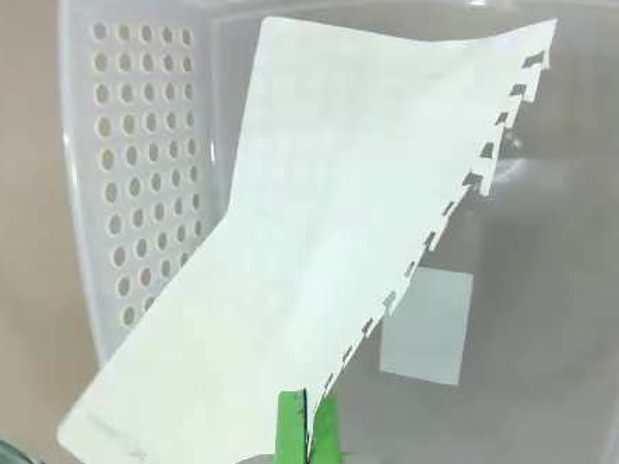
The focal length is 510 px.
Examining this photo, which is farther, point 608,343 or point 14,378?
point 14,378

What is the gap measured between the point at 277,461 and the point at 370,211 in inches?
4.11

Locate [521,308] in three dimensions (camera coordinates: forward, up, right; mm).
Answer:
(183, -28, 82)

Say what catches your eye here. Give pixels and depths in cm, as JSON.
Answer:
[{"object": "pale label", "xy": [428, 327], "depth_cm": 19.9}, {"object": "white perforated basket", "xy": [143, 217], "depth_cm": 19.1}, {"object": "paper", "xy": [345, 246], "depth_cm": 19.1}]

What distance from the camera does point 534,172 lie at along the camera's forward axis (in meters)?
0.169

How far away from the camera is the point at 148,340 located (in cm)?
20.3

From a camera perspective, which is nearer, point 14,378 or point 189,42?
point 189,42

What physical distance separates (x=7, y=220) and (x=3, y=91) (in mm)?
86

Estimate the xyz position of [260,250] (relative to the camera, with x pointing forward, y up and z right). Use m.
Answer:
(0.210, -0.008, -0.020)

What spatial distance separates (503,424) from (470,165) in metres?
0.111

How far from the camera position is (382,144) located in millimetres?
187

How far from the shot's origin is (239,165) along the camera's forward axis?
0.217 metres

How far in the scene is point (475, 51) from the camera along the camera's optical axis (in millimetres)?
168

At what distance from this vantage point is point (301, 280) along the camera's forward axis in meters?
0.199

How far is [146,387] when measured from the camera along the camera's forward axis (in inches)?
7.82

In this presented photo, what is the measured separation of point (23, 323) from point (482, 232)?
310mm

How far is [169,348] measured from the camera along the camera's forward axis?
202 mm
